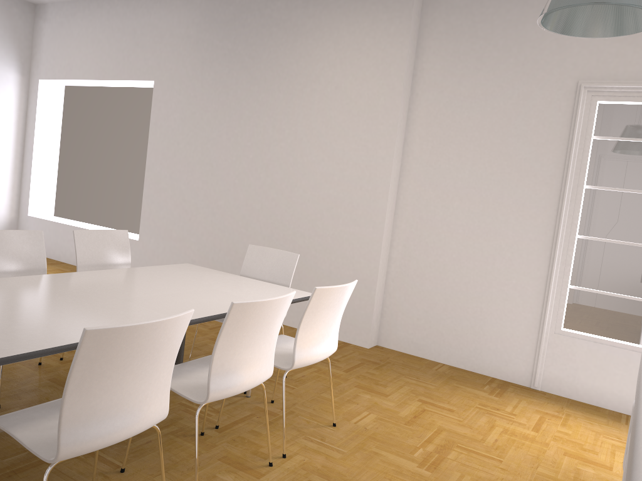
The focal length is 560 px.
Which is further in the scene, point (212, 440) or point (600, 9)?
point (212, 440)

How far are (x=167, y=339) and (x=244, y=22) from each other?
15.4ft

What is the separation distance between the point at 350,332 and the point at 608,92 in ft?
9.82

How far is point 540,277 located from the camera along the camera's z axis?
4577mm

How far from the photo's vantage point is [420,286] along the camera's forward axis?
5.11m

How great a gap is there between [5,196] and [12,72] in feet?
5.68

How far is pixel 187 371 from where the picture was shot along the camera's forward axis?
270 cm

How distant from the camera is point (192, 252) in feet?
20.7

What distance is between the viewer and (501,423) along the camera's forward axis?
3.78 m

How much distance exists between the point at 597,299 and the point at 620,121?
1.40 m

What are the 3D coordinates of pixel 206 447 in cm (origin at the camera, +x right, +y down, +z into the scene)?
(-61, 116, 295)

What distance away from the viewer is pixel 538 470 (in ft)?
10.4

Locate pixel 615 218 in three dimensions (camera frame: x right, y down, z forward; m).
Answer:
(2.30, -0.08, 4.34)

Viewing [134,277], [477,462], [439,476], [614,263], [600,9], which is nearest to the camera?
[600,9]

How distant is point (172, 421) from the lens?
320 centimetres

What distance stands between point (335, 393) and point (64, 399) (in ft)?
8.08

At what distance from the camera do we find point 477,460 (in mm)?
3192

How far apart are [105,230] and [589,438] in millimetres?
3719

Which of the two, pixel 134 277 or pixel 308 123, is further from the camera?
pixel 308 123

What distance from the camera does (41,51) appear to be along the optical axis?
7784 millimetres

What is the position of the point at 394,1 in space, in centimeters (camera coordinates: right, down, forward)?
(66, -206, 504)

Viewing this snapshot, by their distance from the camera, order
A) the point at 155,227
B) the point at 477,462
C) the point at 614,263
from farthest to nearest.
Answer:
the point at 155,227 > the point at 614,263 > the point at 477,462

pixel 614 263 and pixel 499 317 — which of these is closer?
pixel 614 263
